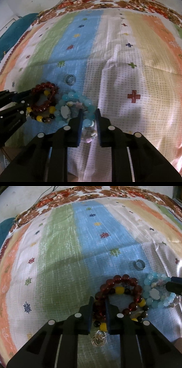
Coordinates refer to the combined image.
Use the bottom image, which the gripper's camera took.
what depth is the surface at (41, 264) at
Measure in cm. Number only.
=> 16.4
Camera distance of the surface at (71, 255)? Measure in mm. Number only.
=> 161
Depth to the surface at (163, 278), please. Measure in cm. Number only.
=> 11.3
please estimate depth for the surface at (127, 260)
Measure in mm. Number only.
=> 139
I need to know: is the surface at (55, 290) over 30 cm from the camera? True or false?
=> false
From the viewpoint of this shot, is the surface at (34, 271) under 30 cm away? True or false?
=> true
